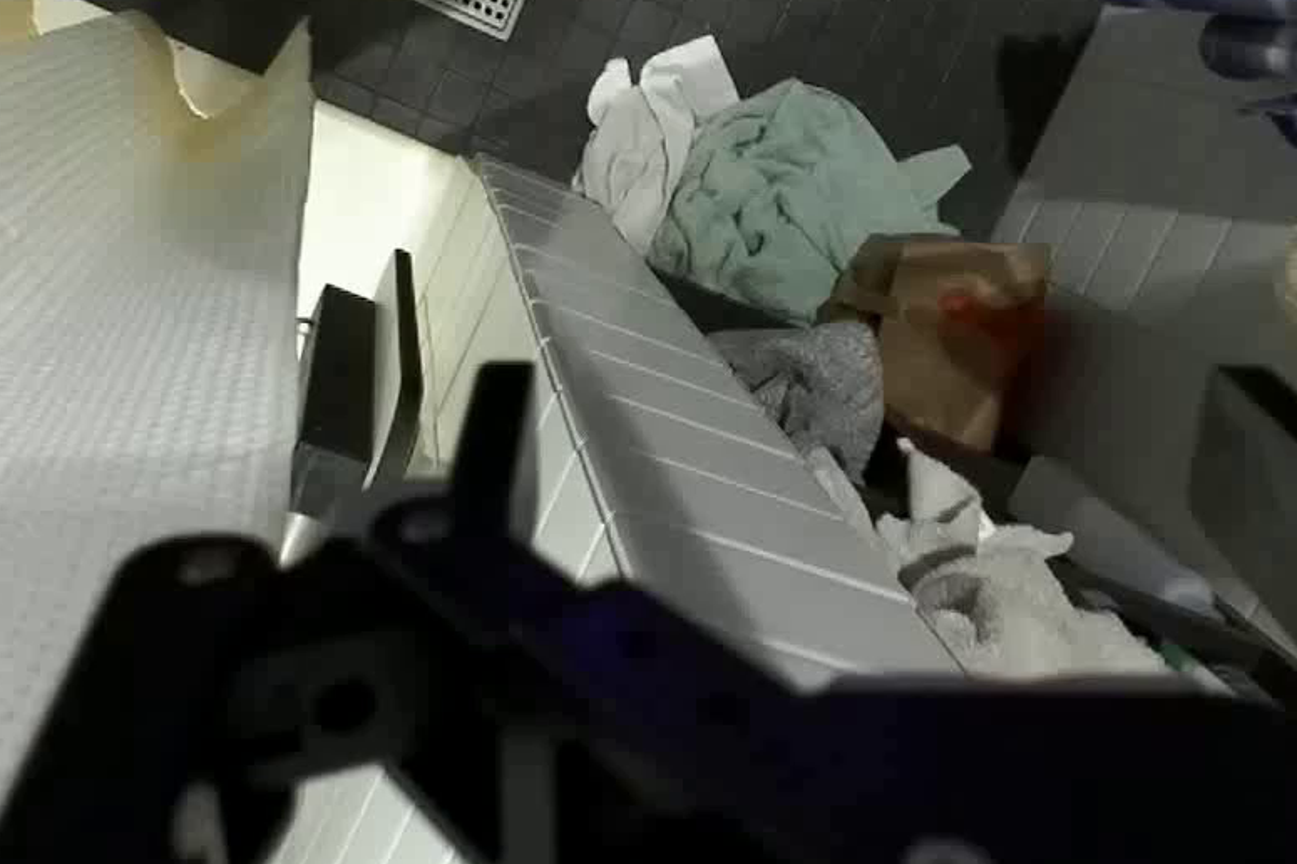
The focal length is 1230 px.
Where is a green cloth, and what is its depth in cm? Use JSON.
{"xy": [795, 180], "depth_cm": 131.7}
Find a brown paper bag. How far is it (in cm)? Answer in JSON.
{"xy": [944, 293], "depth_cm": 113.8}
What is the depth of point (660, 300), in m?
0.913
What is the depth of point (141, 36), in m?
1.204
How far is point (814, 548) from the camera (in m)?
0.510
